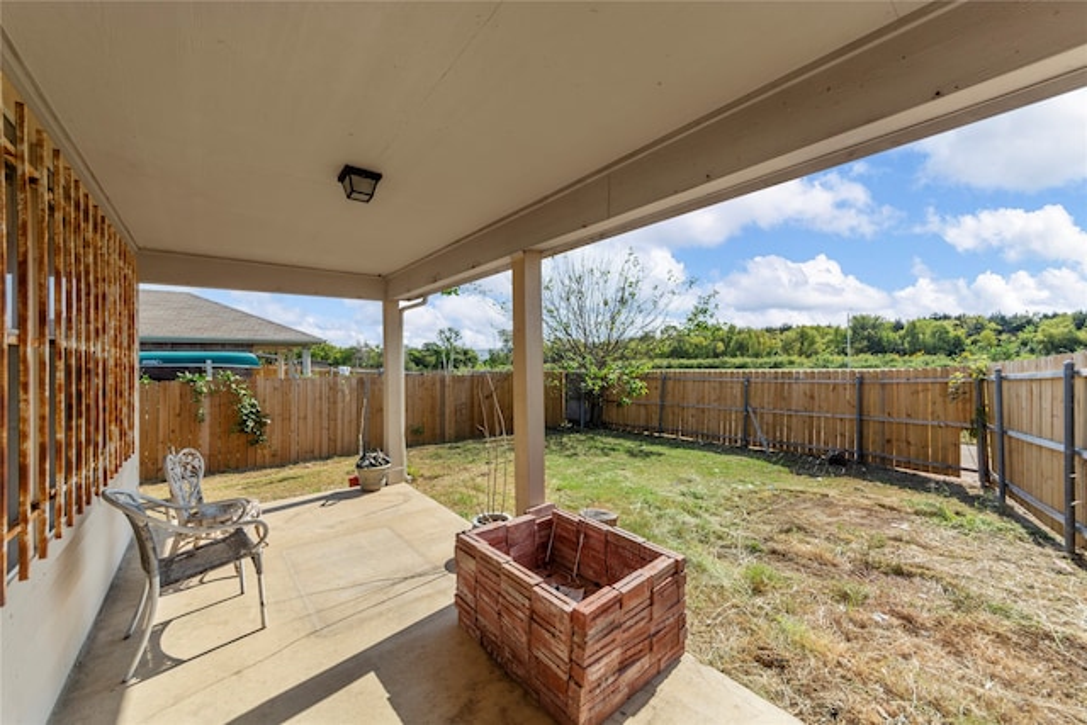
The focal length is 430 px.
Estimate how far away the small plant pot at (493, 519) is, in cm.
335.0
